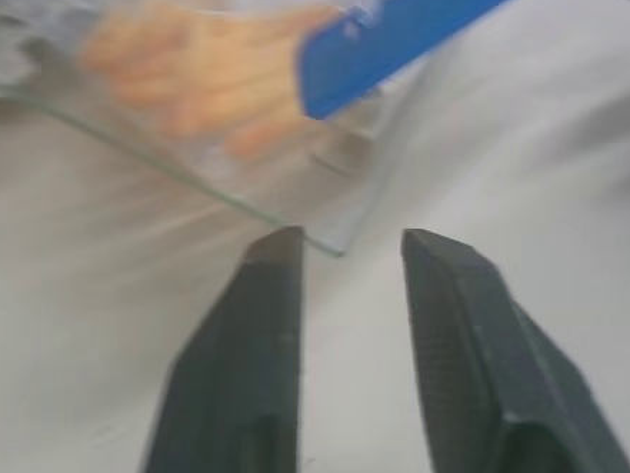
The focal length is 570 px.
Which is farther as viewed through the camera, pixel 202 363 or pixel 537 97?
pixel 537 97

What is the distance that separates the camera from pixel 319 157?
20.5 cm

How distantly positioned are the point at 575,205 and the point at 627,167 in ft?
0.121

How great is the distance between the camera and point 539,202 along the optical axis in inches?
8.34

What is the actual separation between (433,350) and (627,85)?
24.0cm

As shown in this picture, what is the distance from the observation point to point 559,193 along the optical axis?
21.6cm

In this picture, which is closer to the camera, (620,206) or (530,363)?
(530,363)

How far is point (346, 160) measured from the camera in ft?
0.683

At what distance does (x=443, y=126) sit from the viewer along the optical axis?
9.02 inches

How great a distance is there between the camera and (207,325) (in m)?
0.071

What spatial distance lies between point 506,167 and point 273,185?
0.094 meters

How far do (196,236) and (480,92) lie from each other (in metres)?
0.142

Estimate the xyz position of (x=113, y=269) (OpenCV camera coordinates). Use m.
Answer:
(-0.063, 0.010, 0.175)

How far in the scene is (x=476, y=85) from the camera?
0.248 meters

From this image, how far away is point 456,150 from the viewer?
0.223 meters

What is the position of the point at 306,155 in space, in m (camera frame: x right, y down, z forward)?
(-0.003, -0.030, 0.204)

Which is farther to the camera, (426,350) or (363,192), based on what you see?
(363,192)

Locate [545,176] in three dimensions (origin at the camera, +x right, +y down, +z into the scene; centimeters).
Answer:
(9.1, -2.4, 22.1)

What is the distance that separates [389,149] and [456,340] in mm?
155

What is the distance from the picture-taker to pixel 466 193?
0.689ft
